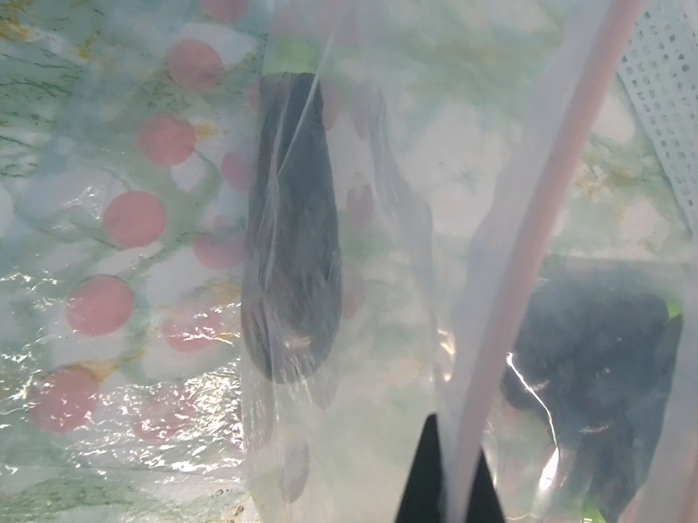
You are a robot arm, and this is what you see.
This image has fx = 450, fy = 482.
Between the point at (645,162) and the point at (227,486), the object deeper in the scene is the point at (645,162).
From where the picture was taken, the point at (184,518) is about 27.2 centimetres away.
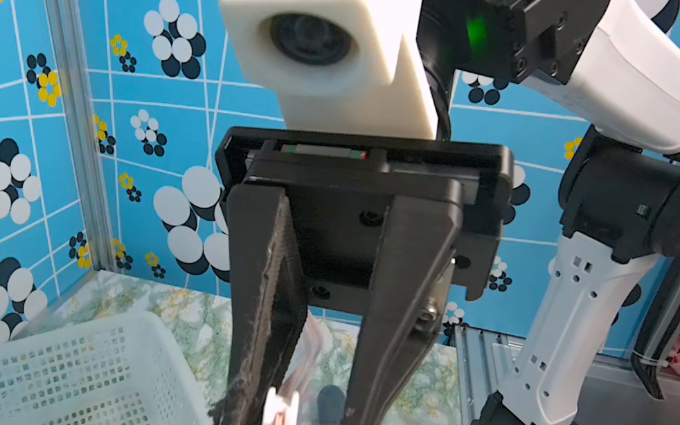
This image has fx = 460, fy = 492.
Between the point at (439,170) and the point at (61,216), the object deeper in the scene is the point at (61,216).
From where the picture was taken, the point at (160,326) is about 61.4 centimetres away.
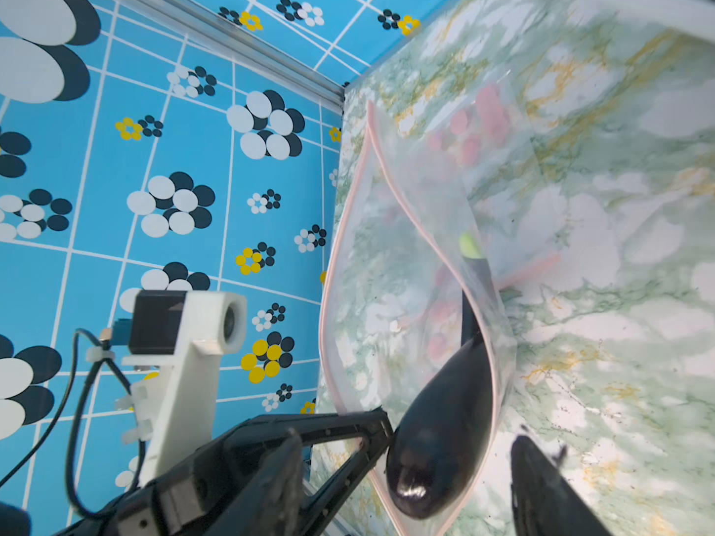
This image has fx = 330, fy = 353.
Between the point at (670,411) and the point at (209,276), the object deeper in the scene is the point at (209,276).
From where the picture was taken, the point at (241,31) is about 61.6 centimetres away.
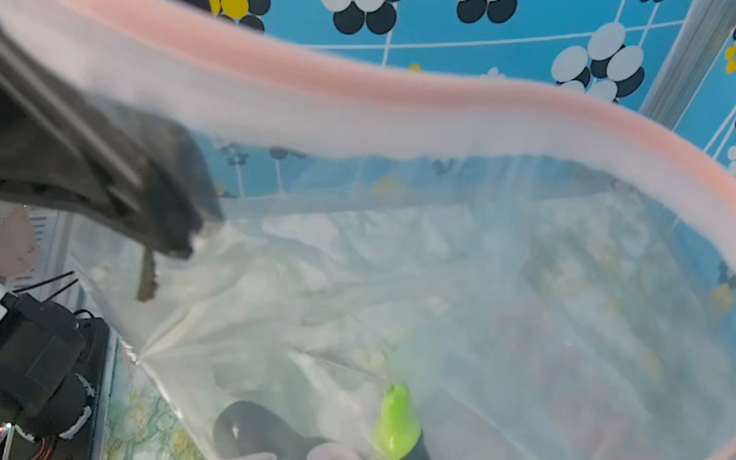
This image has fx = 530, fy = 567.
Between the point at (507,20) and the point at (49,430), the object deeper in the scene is the point at (507,20).
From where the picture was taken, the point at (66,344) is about 44.2 centimetres away.
